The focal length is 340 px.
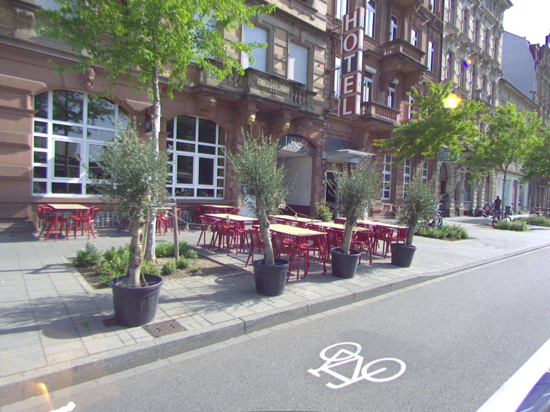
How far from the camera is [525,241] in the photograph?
1257 cm

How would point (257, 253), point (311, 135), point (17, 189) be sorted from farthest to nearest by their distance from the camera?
point (311, 135) > point (17, 189) > point (257, 253)

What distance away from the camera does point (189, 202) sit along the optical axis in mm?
11898

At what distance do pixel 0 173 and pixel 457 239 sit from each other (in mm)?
13698

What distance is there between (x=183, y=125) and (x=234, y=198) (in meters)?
12.3

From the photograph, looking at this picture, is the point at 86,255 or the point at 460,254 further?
the point at 460,254

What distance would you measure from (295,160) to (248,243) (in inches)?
350

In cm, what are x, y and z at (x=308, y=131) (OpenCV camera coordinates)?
(150, -324, 1528)

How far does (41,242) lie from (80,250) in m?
2.45

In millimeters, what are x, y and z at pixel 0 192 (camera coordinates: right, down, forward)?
(-6620, -331, 8404)

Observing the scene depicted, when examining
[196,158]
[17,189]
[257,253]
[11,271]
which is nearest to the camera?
[11,271]

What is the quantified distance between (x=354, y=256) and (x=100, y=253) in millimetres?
5220

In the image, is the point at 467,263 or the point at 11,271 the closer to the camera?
the point at 11,271

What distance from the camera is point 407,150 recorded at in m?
13.4

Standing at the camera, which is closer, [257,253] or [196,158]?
[257,253]

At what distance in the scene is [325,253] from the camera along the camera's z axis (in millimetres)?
7054

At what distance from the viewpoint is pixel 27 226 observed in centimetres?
871

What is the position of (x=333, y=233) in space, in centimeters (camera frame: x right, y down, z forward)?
(117, 53, 681)

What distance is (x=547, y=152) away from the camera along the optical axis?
24871 mm

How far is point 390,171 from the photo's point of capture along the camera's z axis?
2032 cm

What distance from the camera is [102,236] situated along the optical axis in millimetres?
8808

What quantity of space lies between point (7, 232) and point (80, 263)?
3938mm

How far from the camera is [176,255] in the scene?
642 cm
